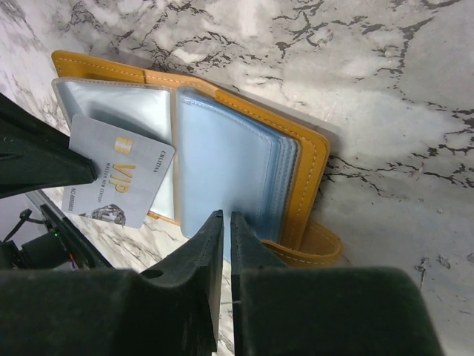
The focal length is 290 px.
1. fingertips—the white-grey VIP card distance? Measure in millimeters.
Looks like 68 millimeters.
